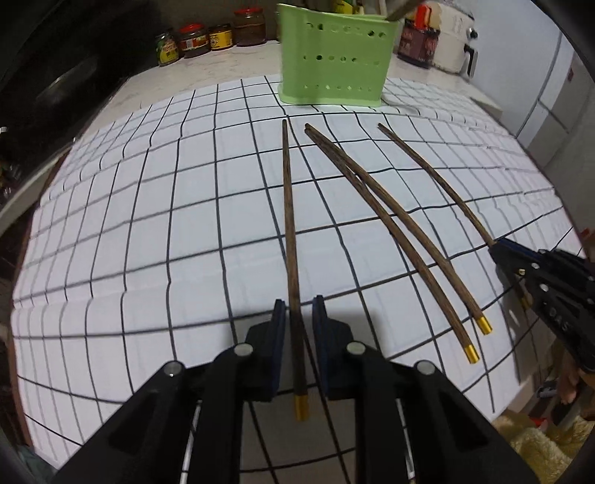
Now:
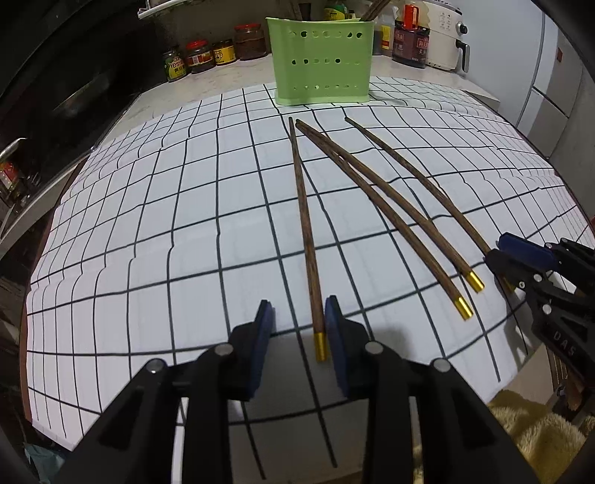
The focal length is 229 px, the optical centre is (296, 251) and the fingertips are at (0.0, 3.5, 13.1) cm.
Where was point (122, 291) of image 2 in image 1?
[117, 333]
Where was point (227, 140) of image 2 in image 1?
[225, 144]
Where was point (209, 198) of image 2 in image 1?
[208, 220]
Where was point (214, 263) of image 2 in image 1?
[221, 307]
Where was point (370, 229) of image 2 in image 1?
[391, 271]
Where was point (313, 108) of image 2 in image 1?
[323, 112]
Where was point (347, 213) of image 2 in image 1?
[367, 250]
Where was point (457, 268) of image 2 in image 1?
[469, 312]
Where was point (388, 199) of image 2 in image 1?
[409, 235]
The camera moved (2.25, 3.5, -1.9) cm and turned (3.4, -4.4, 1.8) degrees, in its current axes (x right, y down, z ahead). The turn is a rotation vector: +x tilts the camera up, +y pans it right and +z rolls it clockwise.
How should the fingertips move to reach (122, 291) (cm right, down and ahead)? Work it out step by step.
Same point in image 1: (117, 333)
Lens distortion: too large to triangulate
Depth ≈ 13.8 cm
Right of the camera ≈ -13.5 cm
Down from the camera ≈ 3.1 cm
From the fingertips = (right, down, depth) - fingertips = (-13.5, 3.1, 13.8) - (0.0, 3.5, 13.1) = (-13.5, -0.4, 0.7) cm
Between the fingers? no
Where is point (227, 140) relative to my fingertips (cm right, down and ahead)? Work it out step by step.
Same point in image 1: (225, 144)
Lens distortion: too large to triangulate
Depth ≈ 23.0 cm
Right of the camera ≈ -7.9 cm
Down from the camera ≈ -12.5 cm
From the fingertips = (right, down, depth) - fingertips = (-7.9, -12.5, 23.0) - (0.0, 3.5, 13.1) = (-7.9, -16.0, 9.9) cm
Between the fingers? no
